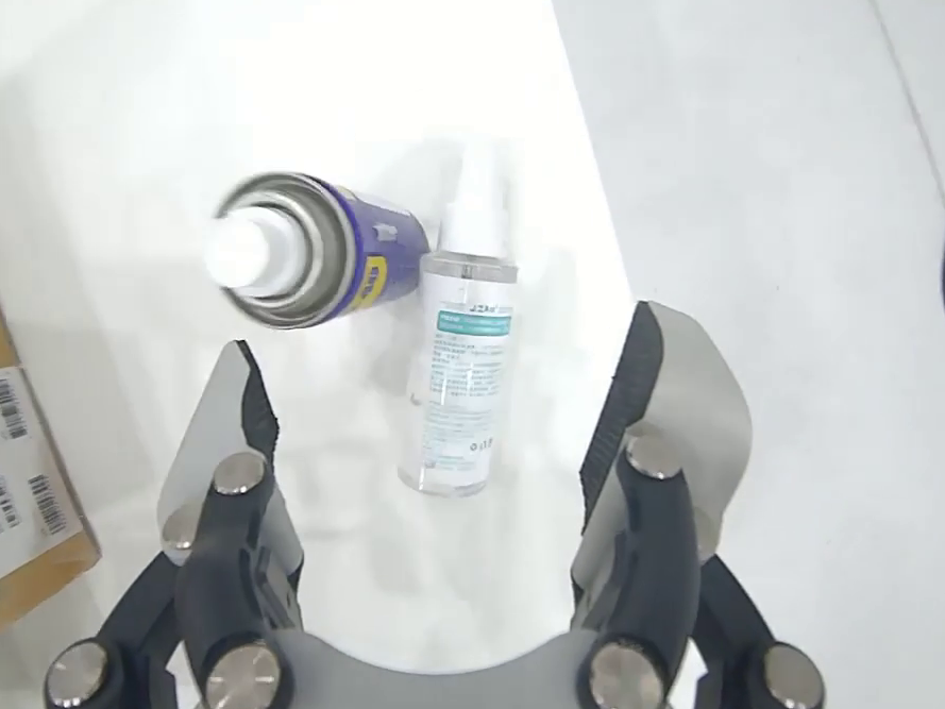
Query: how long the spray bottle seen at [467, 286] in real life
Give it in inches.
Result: I'd put the spray bottle seen at [467, 286] at 5.8 in.
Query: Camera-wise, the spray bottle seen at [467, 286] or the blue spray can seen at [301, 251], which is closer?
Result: That would be the blue spray can.
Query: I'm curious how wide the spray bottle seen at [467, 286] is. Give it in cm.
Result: The spray bottle seen at [467, 286]: about 3.5 cm.
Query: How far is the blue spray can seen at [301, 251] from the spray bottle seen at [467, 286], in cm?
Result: About 7.9 cm apart.
